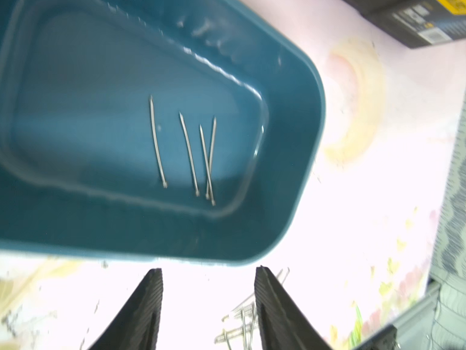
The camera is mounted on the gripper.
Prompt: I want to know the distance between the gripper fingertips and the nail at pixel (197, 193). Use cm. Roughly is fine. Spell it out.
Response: eleven centimetres

